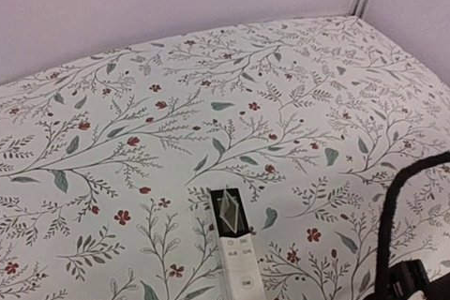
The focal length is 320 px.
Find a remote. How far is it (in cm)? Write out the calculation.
Location: (245, 288)
Opposite edges: (223, 272), (257, 266)
Size in pixels = sqrt((257 - 223)**2 + (272 - 266)**2) = 35 px
Physical size ~ 3.0 cm
Distance from the camera = focal length * physical size / size in pixels = 320 * 3.0 / 35 = 27.4 cm
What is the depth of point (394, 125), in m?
0.425
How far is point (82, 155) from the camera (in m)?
0.366
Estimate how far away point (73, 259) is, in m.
0.291
